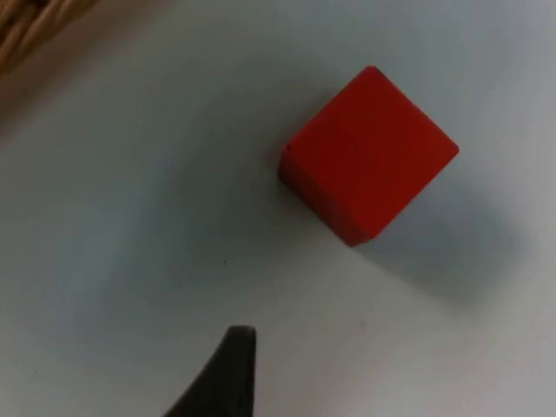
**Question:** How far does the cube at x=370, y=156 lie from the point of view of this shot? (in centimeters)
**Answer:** Approximately 19.5cm.

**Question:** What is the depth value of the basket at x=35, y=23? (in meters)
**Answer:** About 0.228m.

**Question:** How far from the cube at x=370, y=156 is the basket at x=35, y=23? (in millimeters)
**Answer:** roughly 154mm

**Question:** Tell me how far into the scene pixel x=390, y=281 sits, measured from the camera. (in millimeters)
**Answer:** That's 240mm.

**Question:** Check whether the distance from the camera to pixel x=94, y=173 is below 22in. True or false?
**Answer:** true

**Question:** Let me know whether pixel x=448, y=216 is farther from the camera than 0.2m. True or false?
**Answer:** true

